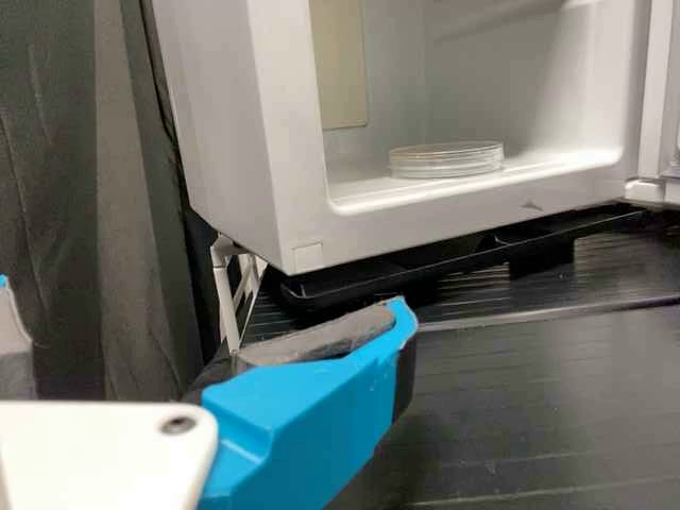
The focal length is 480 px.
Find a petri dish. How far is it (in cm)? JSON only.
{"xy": [446, 158], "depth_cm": 37.9}
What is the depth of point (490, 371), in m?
0.239
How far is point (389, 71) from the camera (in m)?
0.608
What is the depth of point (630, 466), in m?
0.171
